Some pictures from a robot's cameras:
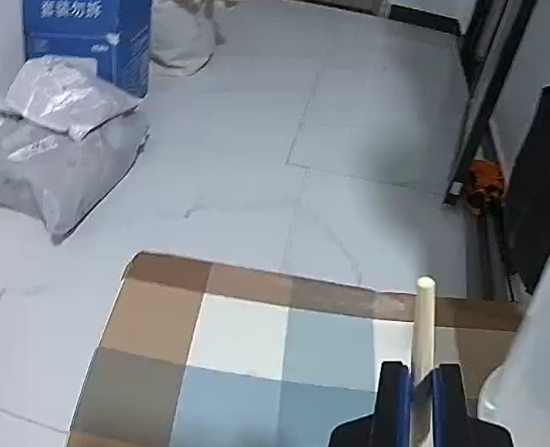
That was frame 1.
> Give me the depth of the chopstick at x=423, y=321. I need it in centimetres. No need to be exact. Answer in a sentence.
The chopstick at x=423, y=321 has a depth from the camera of 12 cm.
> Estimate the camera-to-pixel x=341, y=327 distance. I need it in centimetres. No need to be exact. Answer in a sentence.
From where the picture was taken, pixel x=341, y=327 is about 36 cm away.
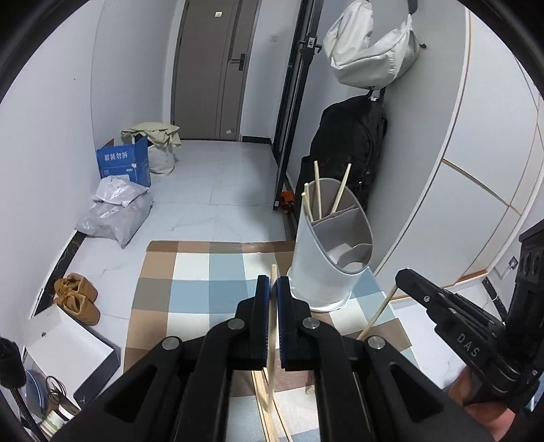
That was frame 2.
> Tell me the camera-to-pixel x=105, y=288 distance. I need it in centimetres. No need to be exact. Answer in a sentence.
Pixel x=105, y=288 appears at a camera distance of 65 cm.
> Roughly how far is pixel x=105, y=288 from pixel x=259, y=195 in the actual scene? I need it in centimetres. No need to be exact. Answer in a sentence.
The distance from pixel x=105, y=288 to pixel x=259, y=195 is 108 cm.
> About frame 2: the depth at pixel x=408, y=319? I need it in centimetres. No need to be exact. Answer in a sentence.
Pixel x=408, y=319 lies at roughly 79 cm from the camera.
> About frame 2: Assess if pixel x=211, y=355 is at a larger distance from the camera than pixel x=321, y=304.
No
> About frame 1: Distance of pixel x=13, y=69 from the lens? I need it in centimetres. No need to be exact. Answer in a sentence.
The camera sees pixel x=13, y=69 at a depth of 113 cm.
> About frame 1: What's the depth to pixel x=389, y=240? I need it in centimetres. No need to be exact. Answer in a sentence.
Measured from the camera, pixel x=389, y=240 is 108 cm away.
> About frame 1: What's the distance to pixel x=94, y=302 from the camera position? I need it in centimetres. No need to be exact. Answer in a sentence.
Pixel x=94, y=302 sits 89 cm from the camera.
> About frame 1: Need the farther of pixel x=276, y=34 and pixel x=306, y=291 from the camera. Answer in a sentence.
Between pixel x=306, y=291 and pixel x=276, y=34, the one that lies farther from the camera is pixel x=276, y=34.
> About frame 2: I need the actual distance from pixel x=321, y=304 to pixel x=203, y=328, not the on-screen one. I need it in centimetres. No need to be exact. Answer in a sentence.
The distance separating pixel x=321, y=304 and pixel x=203, y=328 is roughly 18 cm.
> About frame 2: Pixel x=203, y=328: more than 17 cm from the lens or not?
Yes
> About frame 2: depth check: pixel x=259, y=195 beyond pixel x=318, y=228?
Yes
